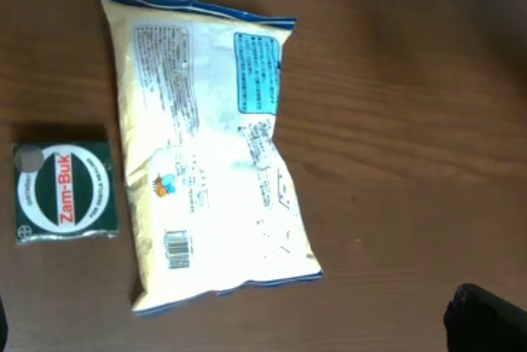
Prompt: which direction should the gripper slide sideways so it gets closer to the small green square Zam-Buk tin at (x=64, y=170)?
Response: left

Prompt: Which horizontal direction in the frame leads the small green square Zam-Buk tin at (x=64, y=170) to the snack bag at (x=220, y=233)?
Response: right

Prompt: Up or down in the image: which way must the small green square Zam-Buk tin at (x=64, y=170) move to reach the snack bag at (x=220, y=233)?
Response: down

